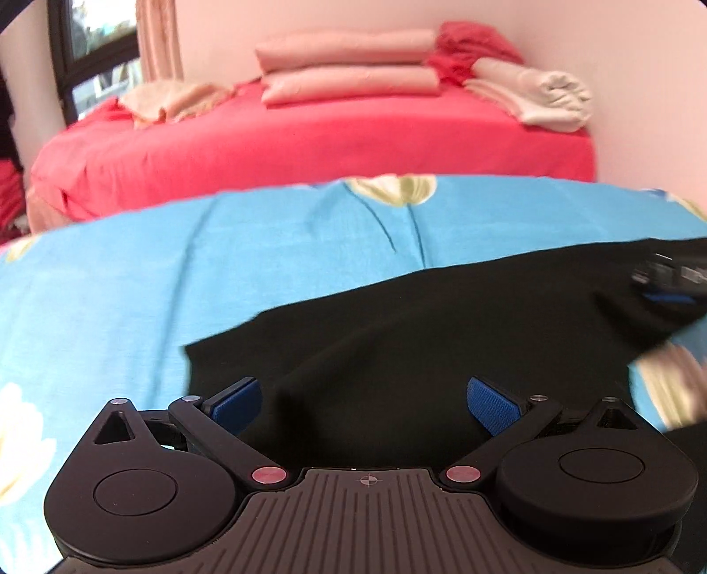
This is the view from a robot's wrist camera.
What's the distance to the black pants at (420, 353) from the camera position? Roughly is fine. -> 0.18 m.
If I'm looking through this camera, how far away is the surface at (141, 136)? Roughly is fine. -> 0.68 m.
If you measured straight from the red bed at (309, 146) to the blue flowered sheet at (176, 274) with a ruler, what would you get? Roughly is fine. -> 0.54 m.
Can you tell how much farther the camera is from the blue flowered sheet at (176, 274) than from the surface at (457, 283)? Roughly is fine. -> 0.04 m.
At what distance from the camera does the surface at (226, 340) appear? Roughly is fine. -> 0.20 m.
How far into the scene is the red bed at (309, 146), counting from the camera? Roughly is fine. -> 0.69 m.
